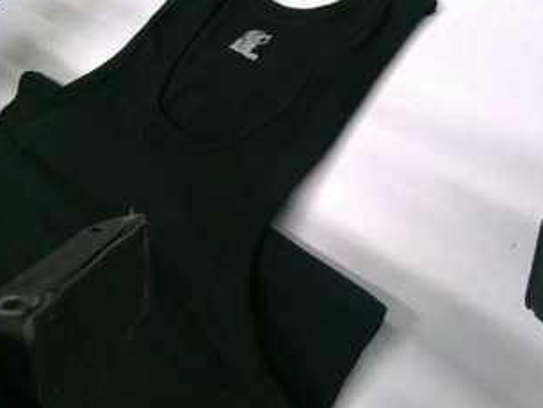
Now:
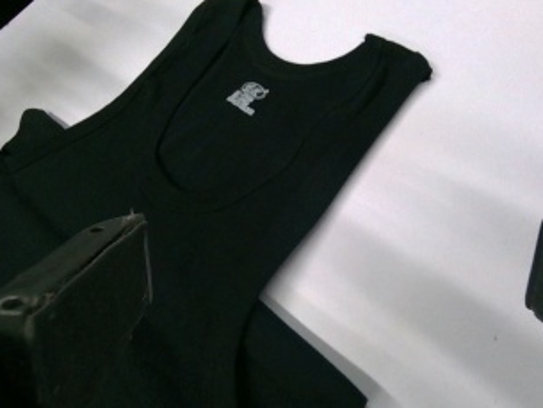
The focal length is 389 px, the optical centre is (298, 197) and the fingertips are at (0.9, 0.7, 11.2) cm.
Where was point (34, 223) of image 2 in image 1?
[36, 175]
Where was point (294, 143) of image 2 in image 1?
[299, 81]
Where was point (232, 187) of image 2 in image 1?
[238, 126]
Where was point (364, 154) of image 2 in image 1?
[372, 82]
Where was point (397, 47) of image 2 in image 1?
out of view
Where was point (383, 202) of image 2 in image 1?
[393, 129]
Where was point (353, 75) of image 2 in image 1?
[356, 15]
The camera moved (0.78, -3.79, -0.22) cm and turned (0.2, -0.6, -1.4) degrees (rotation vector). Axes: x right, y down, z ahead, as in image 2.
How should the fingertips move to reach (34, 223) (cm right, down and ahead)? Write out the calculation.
Same point in image 1: (36, 175)
Lens distortion: small
Corrected for the turn = (36, 175) rotated by (-0.2, 0.6, 1.4) degrees = (43, 170)
Parallax in y = 170 - 223 = -53 px
Pixels from centre = 170 - 197 = -27 px
Depth = (focal length · move down - pixels from centre · move ahead) / parallax = (389 · (-3.79) - (-27) · (-0.22)) / (-53) = (-1474.31 - 5.94) / (-53) = -1480.25 / (-53) = 27.9 cm
Right of the camera ≈ -19.2 cm
Down from the camera ≈ 1.9 cm
Offset = (right, down, depth) - fingertips = (-19.2, 1.9, 27.9) - (0.9, 0.7, 11.2) = (-20.1, 1.2, 16.7) cm
Between the fingers? no
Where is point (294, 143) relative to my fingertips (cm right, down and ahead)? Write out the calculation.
Same point in image 1: (299, 81)
Lens distortion: small
Corrected for the turn = (299, 81) rotated by (-0.2, 0.6, 1.4) degrees = (306, 83)
Parallax in y = 83 - 143 = -60 px
Pixels from centre = 83 - 197 = -114 px
Depth = (focal length · move down - pixels from centre · move ahead) / parallax = (389 · (-3.79) - (-114) · (-0.22)) / (-60) = (-1474.31 - 25.08) / (-60) = -1499.39 / (-60) = 25.0 cm
Right of the camera = (x - centre x) · depth / focal length = (294 - 298) · 25.0 / 389 = -0.3 cm
Down from the camera = (y - centre y) · depth / focal length = (143 - 197) · 25.0 / 389 = -3.5 cm
Offset = (right, down, depth) - fingertips = (-0.3, -3.5, 25.0) - (0.9, 0.7, 11.2) = (-1.2, -4.2, 13.8) cm
Between the fingers? no
